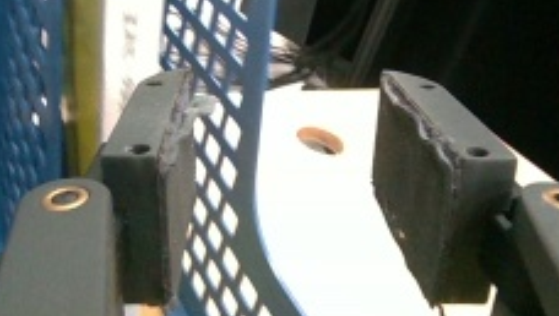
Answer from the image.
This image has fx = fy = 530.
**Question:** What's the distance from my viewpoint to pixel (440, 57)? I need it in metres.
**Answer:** ~1.565 m

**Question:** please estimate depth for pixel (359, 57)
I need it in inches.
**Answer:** ~66.7 in

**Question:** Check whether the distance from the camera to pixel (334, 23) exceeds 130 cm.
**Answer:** Yes

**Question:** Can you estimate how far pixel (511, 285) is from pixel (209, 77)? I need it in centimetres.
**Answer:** ~19.7 cm

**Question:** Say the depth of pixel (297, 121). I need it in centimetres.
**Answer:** ~51.8 cm

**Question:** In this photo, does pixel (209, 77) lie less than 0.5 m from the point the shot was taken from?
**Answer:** Yes

